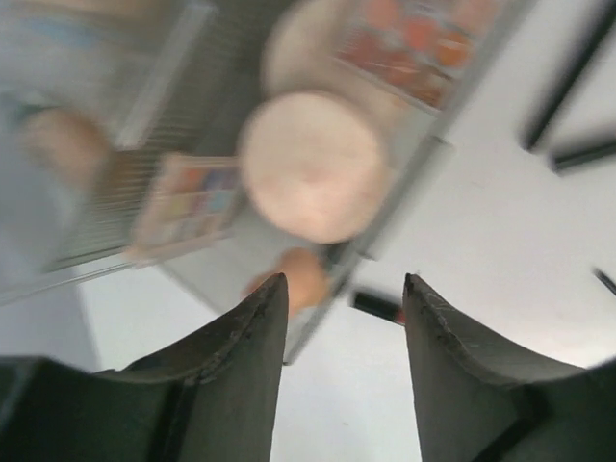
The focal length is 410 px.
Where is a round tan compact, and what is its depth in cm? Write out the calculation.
Pixel: (315, 168)
Edges: (247, 121), (378, 208)
Span in the image = √((378 − 247)² + (208 − 121)²) = 157 px
Real span ≈ 9.1 cm
Distance from the camera = focal length × real span / span in the image = 410 × 9.1 / 157 = 23.8 cm
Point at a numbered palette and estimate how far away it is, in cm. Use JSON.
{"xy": [411, 40], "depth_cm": 22.0}
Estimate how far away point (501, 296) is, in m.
0.293
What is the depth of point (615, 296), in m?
0.270
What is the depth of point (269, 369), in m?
0.110
